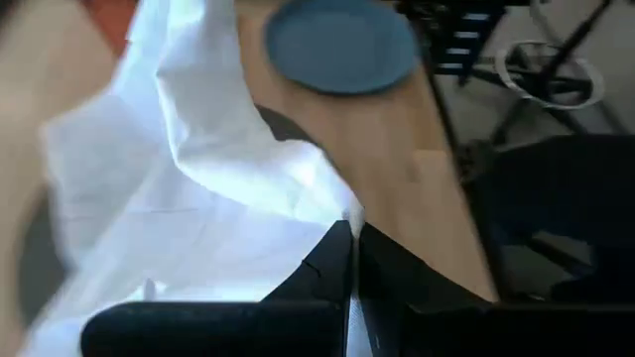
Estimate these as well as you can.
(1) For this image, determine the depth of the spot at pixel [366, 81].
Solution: Measured from the camera, the spot at pixel [366, 81] is 53.3 cm away.
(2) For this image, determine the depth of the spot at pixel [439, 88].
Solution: Measured from the camera, the spot at pixel [439, 88] is 55.6 cm away.
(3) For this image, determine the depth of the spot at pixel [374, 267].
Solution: Measured from the camera, the spot at pixel [374, 267] is 7.7 cm away.
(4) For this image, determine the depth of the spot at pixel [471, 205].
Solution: Measured from the camera, the spot at pixel [471, 205] is 42.5 cm away.
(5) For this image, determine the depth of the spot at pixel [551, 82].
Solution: Measured from the camera, the spot at pixel [551, 82] is 179.7 cm away.
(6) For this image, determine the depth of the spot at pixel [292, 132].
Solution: Measured from the camera, the spot at pixel [292, 132] is 46.5 cm away.
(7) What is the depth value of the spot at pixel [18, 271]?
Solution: The camera sees the spot at pixel [18, 271] at a depth of 33.2 cm.
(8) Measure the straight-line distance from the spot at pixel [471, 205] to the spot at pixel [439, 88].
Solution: distance from the spot at pixel [471, 205] to the spot at pixel [439, 88] is roughly 23.3 cm
